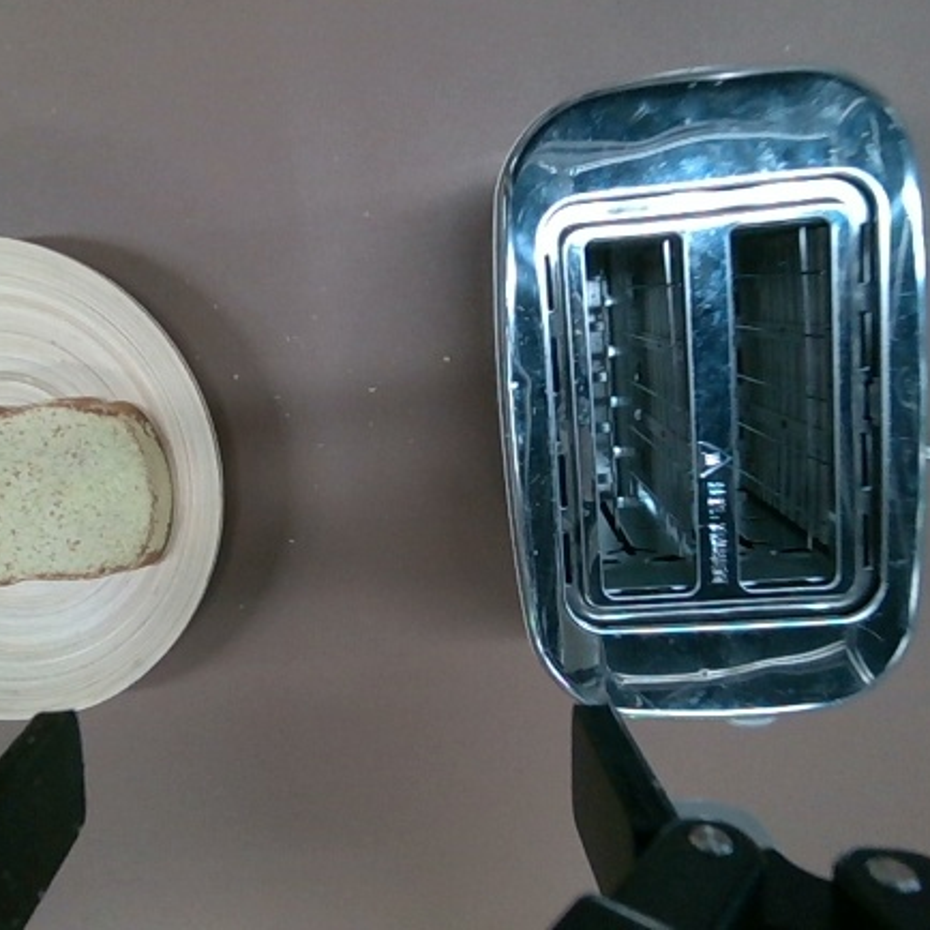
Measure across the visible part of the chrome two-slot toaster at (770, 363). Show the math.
Physical size ≈ 24.4 cm
Endpoints: (739, 74), (809, 708)
Size in the image = √((809 - 739)² + (708 - 74)²) = 638 px
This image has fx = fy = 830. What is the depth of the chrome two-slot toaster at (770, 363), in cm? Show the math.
Distance = focal length × physical size / size in the image = 830 × 24.4 / 638 = 31.7 cm
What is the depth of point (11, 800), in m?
0.120
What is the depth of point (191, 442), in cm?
49.4
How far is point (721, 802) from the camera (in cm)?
52.3
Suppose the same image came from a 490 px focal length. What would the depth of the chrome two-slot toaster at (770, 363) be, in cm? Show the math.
Distance = focal length × physical size / size in the image = 490 × 24.4 / 638 = 18.7 cm
